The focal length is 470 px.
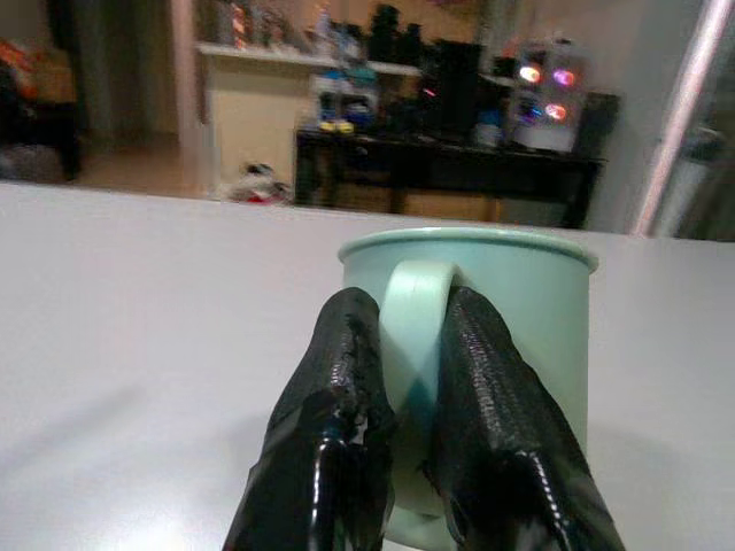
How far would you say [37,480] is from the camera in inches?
9.36

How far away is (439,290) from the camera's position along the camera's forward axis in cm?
8.6

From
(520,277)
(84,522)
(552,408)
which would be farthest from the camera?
(84,522)

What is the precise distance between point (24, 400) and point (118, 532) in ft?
0.43

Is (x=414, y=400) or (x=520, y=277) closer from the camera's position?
(x=414, y=400)

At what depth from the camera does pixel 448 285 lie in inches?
3.48

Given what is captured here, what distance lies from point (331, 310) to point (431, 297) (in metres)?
0.02

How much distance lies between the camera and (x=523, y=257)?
11.1cm

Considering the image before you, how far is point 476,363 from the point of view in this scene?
6.9 cm

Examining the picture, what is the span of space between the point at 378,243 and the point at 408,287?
0.04m

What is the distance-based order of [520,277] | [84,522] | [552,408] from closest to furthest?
[552,408] < [520,277] < [84,522]

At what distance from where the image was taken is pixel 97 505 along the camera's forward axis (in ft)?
0.74

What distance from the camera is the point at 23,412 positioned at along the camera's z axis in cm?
28.1

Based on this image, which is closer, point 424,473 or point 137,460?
point 424,473

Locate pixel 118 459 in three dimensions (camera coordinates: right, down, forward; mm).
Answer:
(-134, 102, 253)

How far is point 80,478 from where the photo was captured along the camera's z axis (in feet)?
0.79

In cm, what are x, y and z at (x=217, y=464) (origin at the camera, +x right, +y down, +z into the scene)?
(-8.2, 10.6, 25.7)

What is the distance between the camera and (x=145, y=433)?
0.27 metres

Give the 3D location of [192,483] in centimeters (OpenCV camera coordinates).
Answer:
(-9.0, 11.0, 24.3)

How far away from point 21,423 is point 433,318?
296mm

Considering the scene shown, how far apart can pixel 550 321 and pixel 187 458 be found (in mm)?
222

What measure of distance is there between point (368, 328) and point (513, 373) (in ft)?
0.08

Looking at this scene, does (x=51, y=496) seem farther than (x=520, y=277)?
Yes
